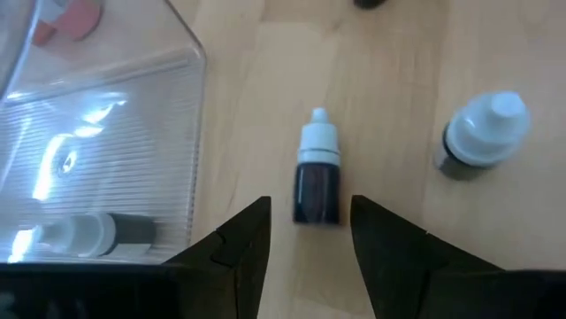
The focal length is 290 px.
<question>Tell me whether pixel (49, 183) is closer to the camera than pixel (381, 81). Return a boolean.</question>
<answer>False</answer>
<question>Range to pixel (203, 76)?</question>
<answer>16.5 cm.</answer>
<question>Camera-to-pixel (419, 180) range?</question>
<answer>11.2 cm.</answer>
